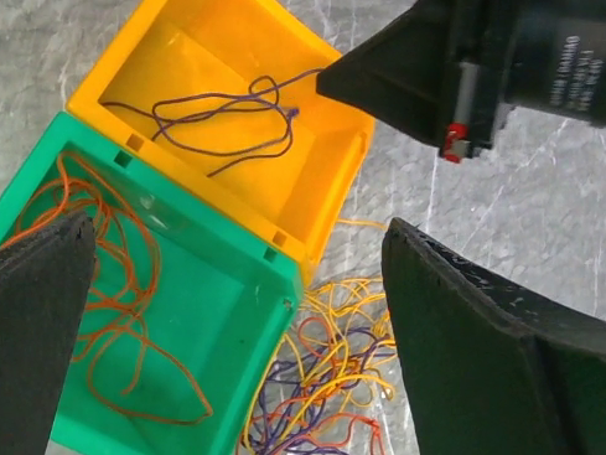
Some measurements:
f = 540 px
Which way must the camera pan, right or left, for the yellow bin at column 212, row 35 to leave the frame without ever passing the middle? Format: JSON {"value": "right"}
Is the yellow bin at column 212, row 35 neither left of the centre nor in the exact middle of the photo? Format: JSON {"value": "no"}
